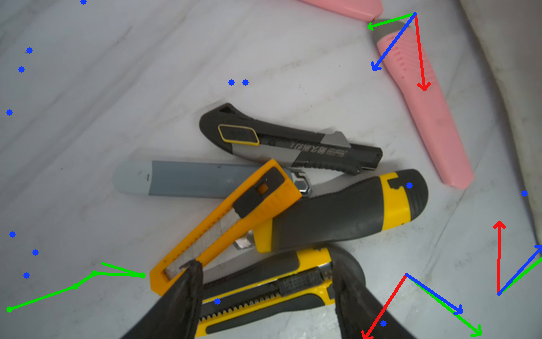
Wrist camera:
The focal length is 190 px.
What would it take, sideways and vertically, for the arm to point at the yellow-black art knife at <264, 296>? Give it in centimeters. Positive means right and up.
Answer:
(-0.4, -6.2)
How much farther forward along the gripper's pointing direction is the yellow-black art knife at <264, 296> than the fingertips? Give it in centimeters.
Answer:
2.6
